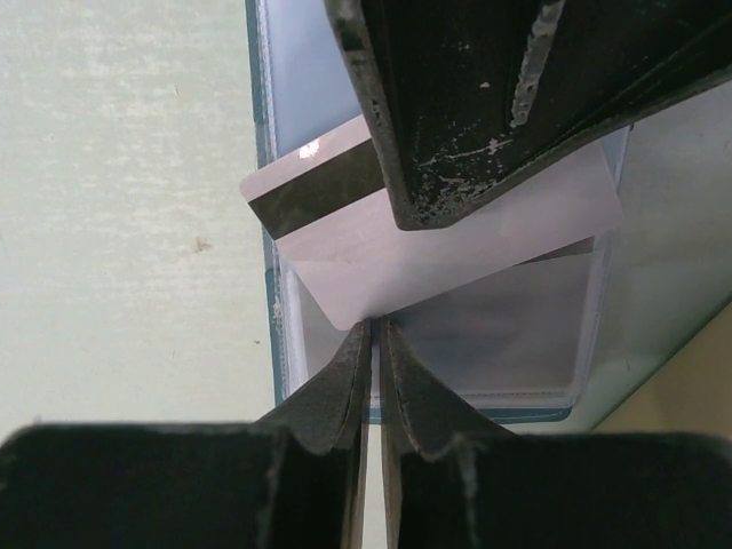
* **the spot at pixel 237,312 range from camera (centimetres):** 15.9
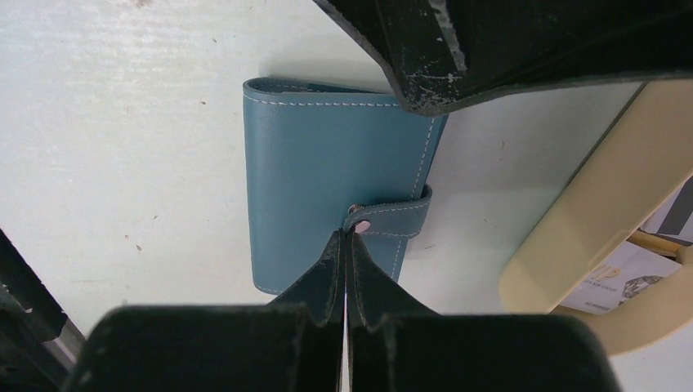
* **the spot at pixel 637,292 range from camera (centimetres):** 21.6
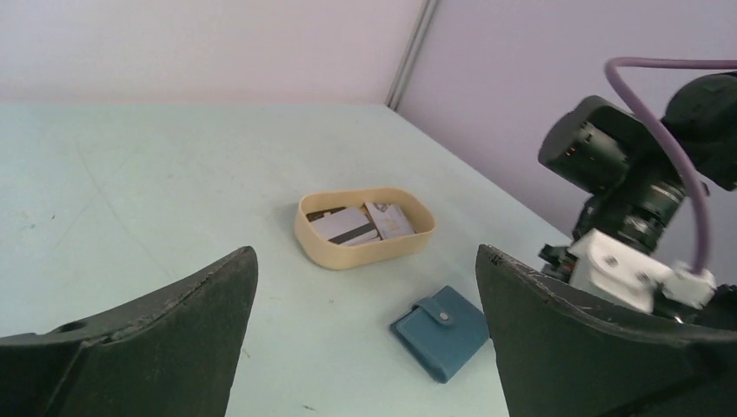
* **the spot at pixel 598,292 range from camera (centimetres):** 23.6
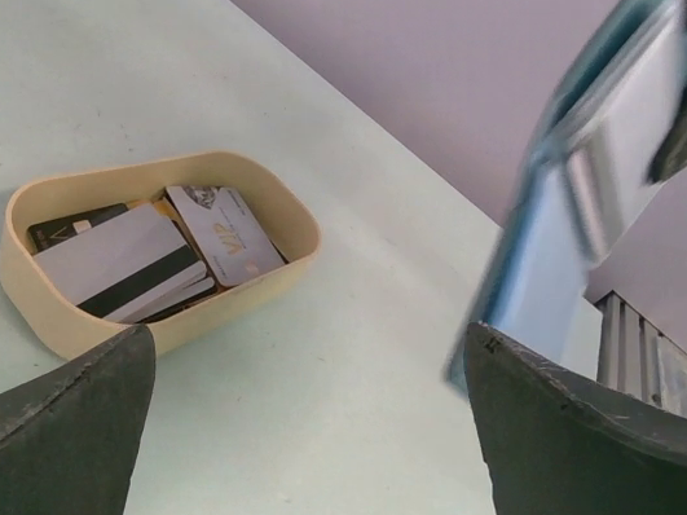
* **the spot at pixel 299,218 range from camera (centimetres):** 38.0
